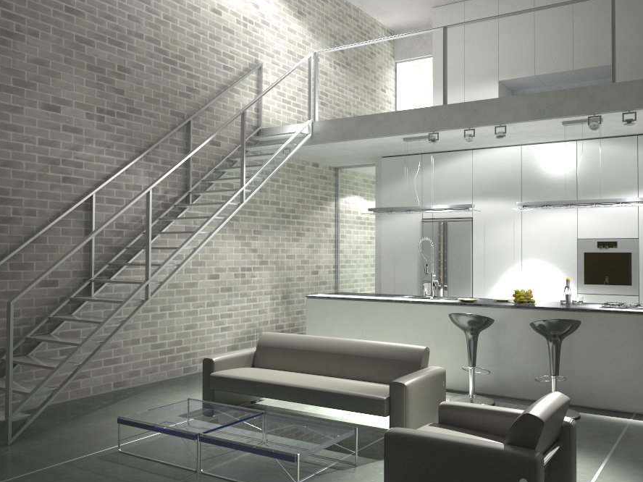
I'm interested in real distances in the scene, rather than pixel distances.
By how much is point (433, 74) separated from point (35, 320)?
8206 millimetres

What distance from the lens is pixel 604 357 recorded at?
6.33 meters

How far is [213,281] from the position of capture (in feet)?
27.4

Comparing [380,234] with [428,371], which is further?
[380,234]

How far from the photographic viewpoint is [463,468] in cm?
331

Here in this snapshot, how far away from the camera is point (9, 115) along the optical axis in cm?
596

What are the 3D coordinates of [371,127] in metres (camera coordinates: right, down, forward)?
(0.63, -1.45, 8.21)

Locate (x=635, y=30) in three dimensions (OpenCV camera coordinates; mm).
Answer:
(4802, -3219, 9905)

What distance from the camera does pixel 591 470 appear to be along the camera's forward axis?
4572mm

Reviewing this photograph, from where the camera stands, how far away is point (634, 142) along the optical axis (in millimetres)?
7952

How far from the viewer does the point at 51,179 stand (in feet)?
20.8

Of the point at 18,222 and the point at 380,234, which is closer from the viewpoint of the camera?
the point at 18,222

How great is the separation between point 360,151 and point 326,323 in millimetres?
2707

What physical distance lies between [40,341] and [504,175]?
6126 millimetres

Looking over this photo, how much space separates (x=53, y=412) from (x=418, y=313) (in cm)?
397

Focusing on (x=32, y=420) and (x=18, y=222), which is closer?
(x=32, y=420)

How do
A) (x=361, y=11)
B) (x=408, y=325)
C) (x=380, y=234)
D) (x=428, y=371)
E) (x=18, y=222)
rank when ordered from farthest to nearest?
(x=361, y=11) > (x=380, y=234) > (x=408, y=325) > (x=18, y=222) > (x=428, y=371)

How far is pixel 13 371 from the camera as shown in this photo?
5989 millimetres

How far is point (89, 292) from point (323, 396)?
9.62 feet

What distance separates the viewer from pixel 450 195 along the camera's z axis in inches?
362

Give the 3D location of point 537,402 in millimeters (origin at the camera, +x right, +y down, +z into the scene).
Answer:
(1166, 874, 3498)

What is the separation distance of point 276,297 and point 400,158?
2.78 metres

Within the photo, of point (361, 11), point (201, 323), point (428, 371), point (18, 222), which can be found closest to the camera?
point (428, 371)
